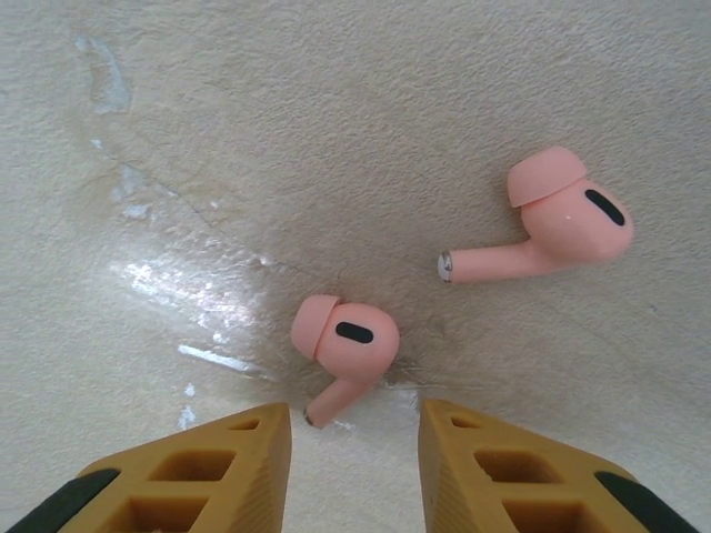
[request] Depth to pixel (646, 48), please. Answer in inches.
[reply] Approximately 2.9 in.
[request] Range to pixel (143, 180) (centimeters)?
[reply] It's 9.0 cm away.
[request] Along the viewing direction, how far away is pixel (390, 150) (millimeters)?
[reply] I'd say 83 mm.
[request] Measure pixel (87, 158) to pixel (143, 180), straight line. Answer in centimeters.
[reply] It comes to 1.3 cm.
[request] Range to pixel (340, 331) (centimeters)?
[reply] Depth: 8.6 cm.
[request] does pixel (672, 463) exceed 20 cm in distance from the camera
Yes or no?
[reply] No
